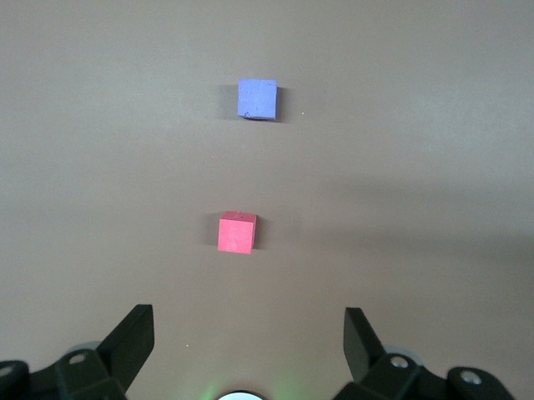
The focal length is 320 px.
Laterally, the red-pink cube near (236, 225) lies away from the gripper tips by 0.05 metres left.
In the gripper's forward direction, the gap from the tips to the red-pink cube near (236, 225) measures 0.41 metres.
